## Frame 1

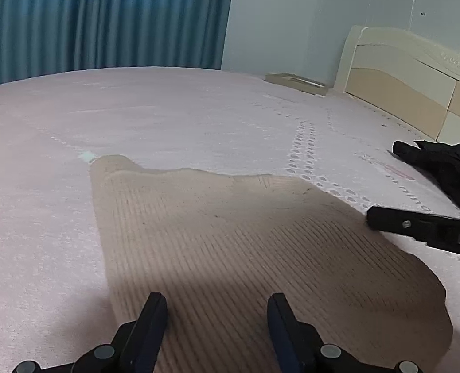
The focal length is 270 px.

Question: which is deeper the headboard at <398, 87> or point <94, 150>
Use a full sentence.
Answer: Looking at the headboard at <398, 87> and point <94, 150>, the one further back is the headboard at <398, 87>.

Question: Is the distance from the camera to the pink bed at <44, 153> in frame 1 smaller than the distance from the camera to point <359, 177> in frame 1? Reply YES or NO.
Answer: YES

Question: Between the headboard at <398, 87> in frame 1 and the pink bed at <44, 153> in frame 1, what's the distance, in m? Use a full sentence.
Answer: The distance from the headboard at <398, 87> in frame 1 to the pink bed at <44, 153> in frame 1 is 1.692 m.

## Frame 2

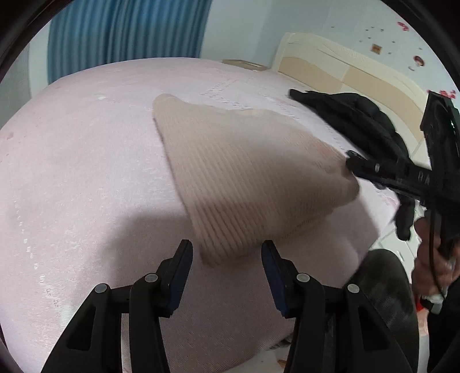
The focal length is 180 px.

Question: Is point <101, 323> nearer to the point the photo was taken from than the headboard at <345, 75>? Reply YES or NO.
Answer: YES

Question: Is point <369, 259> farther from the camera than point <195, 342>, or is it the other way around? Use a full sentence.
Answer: Ranking point <369, 259> and point <195, 342> by depth, the farther comes out as point <369, 259>.

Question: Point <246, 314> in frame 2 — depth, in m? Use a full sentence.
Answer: The distance from the camera to point <246, 314> in frame 2 is 0.122 m.

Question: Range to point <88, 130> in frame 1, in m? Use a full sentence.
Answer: Judging by eye, point <88, 130> in frame 1 is 0.440 m from the camera.

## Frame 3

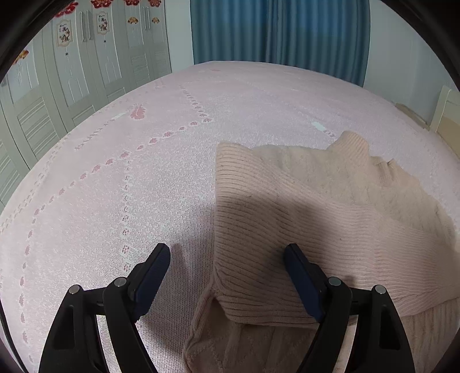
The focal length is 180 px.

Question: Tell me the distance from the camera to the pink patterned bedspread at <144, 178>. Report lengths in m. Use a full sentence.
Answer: From the viewpoint of this photo, the pink patterned bedspread at <144, 178> is 0.186 m away.

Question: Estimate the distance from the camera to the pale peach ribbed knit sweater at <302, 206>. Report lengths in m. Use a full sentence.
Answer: The pale peach ribbed knit sweater at <302, 206> is at a depth of 0.141 m.

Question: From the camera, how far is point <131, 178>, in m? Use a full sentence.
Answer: Judging by eye, point <131, 178> is 0.186 m from the camera.

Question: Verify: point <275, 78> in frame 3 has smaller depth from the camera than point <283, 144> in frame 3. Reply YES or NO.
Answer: NO

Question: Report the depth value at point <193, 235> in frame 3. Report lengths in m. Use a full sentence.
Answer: The range from the camera to point <193, 235> in frame 3 is 0.138 m.

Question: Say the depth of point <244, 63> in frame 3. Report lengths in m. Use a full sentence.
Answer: The range from the camera to point <244, 63> in frame 3 is 0.918 m.

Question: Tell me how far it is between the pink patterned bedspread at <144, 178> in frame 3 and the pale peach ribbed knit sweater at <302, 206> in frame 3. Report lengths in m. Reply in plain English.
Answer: Straight-line distance, the pink patterned bedspread at <144, 178> in frame 3 to the pale peach ribbed knit sweater at <302, 206> in frame 3: 0.167 m.

